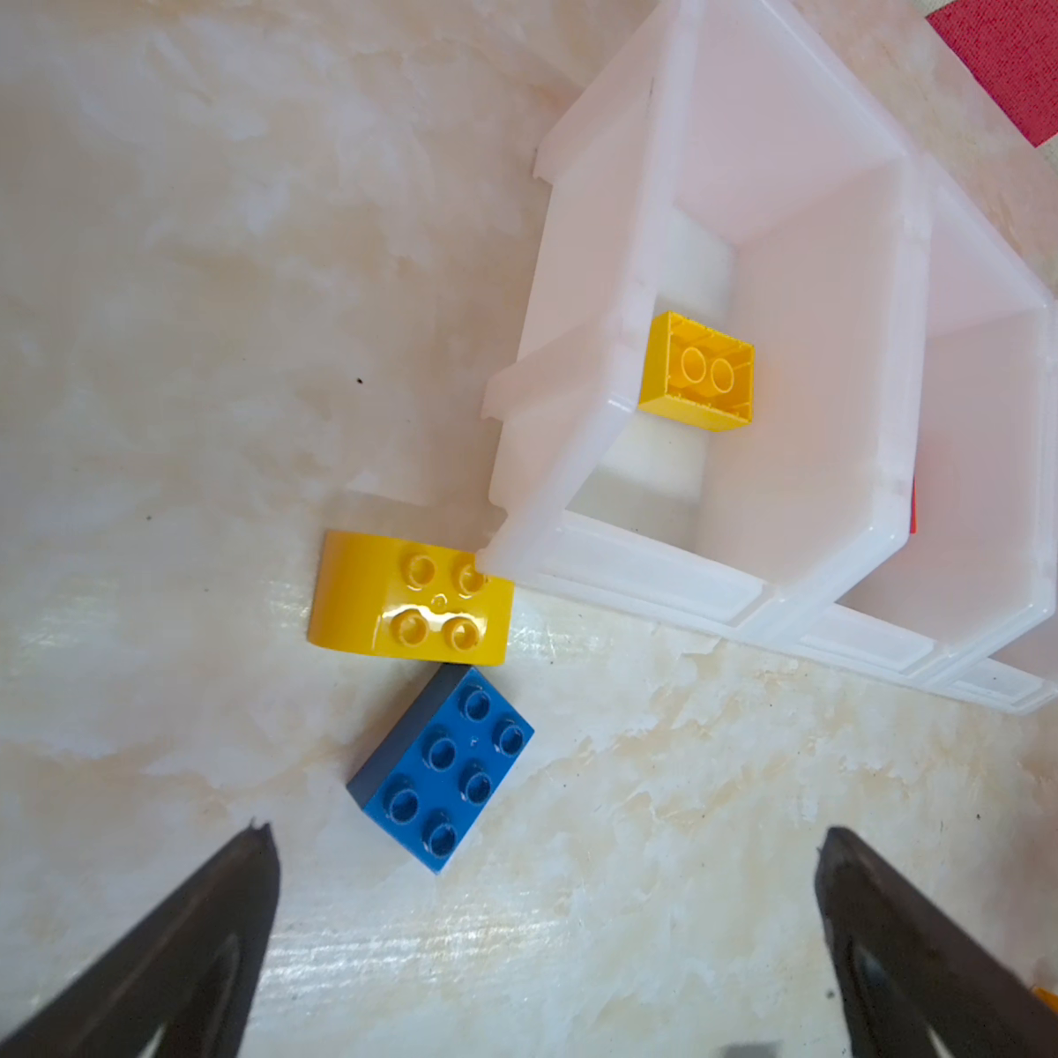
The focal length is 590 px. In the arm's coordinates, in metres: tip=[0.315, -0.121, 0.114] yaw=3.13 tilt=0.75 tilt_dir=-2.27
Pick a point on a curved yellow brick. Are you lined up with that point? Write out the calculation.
Curved yellow brick: pixel (408, 613)
Spot straight below the gripper: (367, 723)
Gap right in the image ≈ 0.006 m
Gap up in the image ≈ 0.032 m
Image right, in the arm's axes = (cos(yaw), sin(yaw)) = (cos(3.13), sin(3.13)) = (-1.000, 0.012)
Image up, in the arm's axes = (-sin(yaw), cos(yaw)) = (-0.012, -1.000)
Move = gap right × image right + gap up × image up = 0.006 × (-1.000, 0.012) + 0.032 × (-0.012, -1.000) = (-0.006, -0.032) m
Goal = tip + move = (0.315, -0.121) + (-0.006, -0.032) = (0.309, -0.153) m
Length of the move = √((-0.006)² + (-0.032)²) = 0.033 m
Lined up (within 0.02 m)? 0.033 ≥ 0.02, so no
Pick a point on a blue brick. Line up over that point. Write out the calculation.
Blue brick: pixel (443, 770)
Spot straight below the gripper: (367, 723)
Gap right in the image ≈ 0.016 m
Gap up in the image ≈ -0.010 m
Image right, in the arm's axes = (cos(yaw), sin(yaw)) = (cos(3.13), sin(3.13)) = (-1.000, 0.012)
Image up, in the arm's axes = (-sin(yaw), cos(yaw)) = (-0.012, -1.000)
Move = gap right × image right + gap up × image up = 0.016 × (-1.000, 0.012) + (-0.010) × (-0.012, -1.000) = (-0.016, 0.010) m
Goal = tip + move = (0.315, -0.121) + (-0.016, 0.010) = (0.299, -0.111) m
Length of the move = √((-0.016)² + 0.010²) = 0.019 m
Lined up to begin with (within 0.02 m)? 0.019 < 0.02, so yes
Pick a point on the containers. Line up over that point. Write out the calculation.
Containers: pixel (636, 571)
Spot straight below the gripper: (367, 723)
Gap right in the image ≈ 0.075 m
Gap up in the image ≈ 0.043 m
Image right, in the arm's axes = (cos(yaw), sin(yaw)) = (cos(3.13), sin(3.13)) = (-1.000, 0.012)
Image up, in the arm's axes = (-sin(yaw), cos(yaw)) = (-0.012, -1.000)
Move = gap right × image right + gap up × image up = 0.075 × (-1.000, 0.012) + 0.043 × (-0.012, -1.000) = (-0.076, -0.042) m
Goal = tip + move = (0.315, -0.121) + (-0.076, -0.042) = (0.239, -0.163) m
Length of the move = √((-0.076)² + (-0.042)²) = 0.087 m
Lined up to begin with (within 0.02 m)? 0.087 ≥ 0.02, so no
